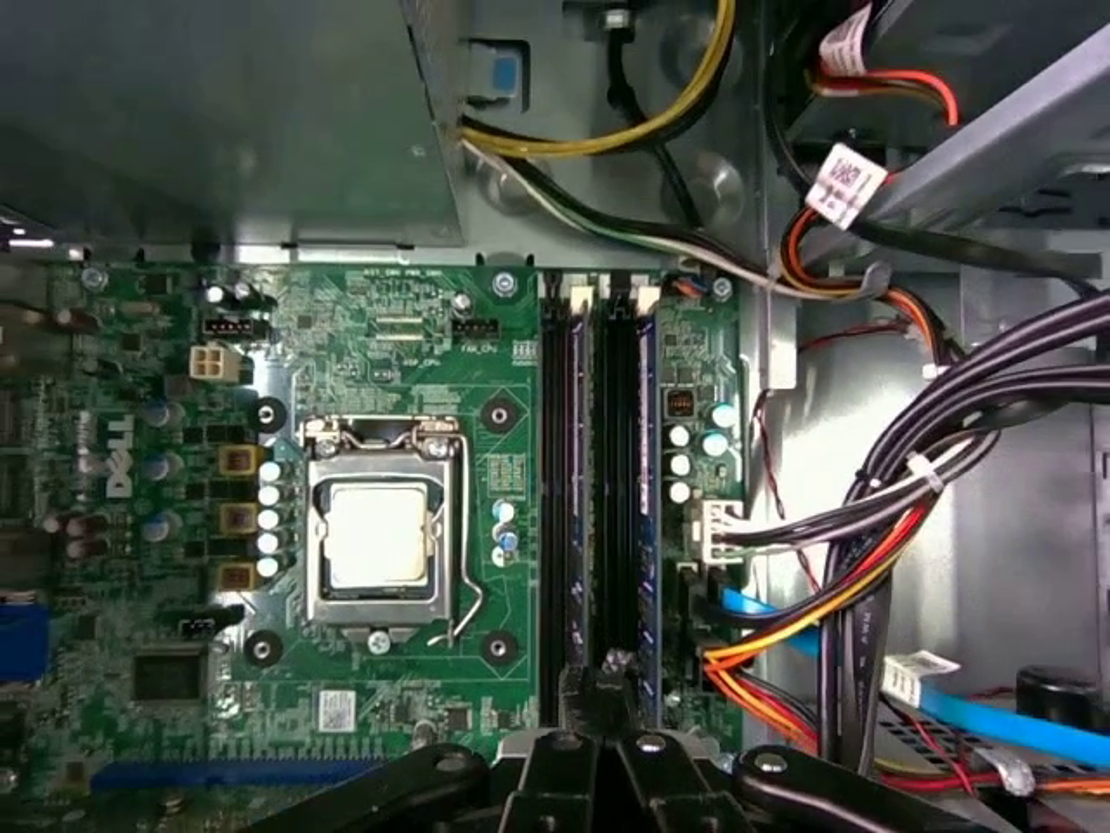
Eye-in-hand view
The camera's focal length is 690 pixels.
Is the breadth of the CPU socket smaller than 100 millimetres? yes
I'm curious how long the CPU socket is. Roughly 65 millimetres.
